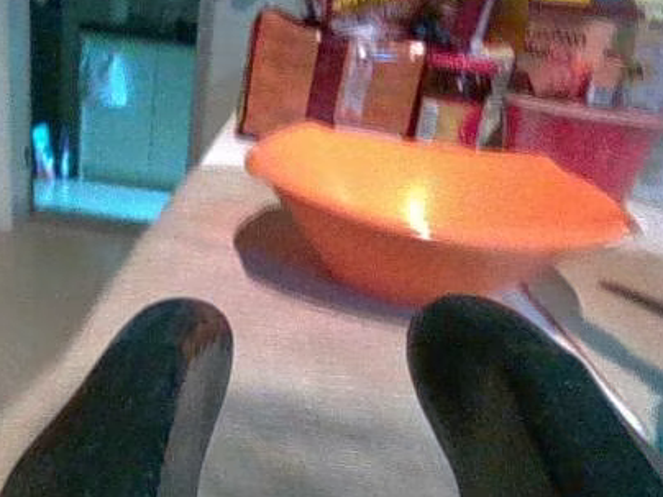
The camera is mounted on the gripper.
Tell me the distance between the camera and pixel (161, 378). (in inches) Tell me briefly.
Estimated at 2.8 inches.
I want to know how far pixel (635, 122) is from the camera. (in inches) Tell me briefly.
Estimated at 19.2 inches.
Camera-wise, pixel (565, 17) or pixel (347, 428), which is closer? Answer in a sentence.
The closer one is pixel (347, 428).
